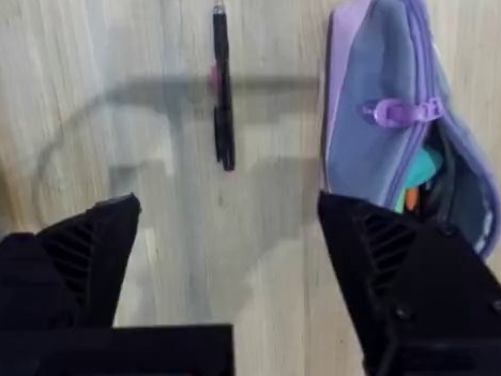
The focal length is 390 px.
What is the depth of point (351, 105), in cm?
30.1
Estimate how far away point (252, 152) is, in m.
0.35
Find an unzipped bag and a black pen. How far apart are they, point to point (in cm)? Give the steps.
Unzipped bag: at (382, 119), depth ≈ 26.6 cm
Black pen: at (222, 92), depth ≈ 32.6 cm
Difference in the image plane ≈ 11.4 cm
Depth difference = 32.6 - 26.6 = 6.0 cm
Distance = sqrt(difference in the image plane^2 + depth difference^2) = sqrt(11.4^2 + 6.0^2) = 12.9 cm
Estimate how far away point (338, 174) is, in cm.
31.7
